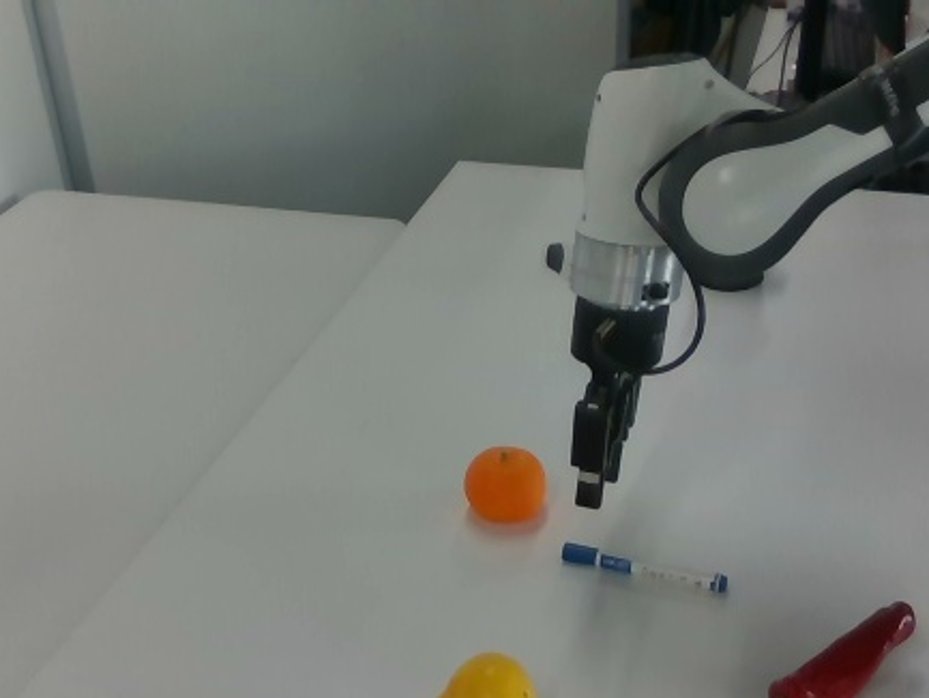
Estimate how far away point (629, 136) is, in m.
0.953
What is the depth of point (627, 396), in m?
1.057
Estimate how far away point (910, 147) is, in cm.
82.9
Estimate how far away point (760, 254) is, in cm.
87.6
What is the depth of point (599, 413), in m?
1.022
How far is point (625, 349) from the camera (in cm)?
102.6
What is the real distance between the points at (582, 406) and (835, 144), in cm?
27.6
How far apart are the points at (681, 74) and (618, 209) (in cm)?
10.4
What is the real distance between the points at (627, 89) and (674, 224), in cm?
12.3
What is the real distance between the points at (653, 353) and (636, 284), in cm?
6.5
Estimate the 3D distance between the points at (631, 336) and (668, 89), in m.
0.185
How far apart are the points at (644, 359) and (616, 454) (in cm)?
11.9
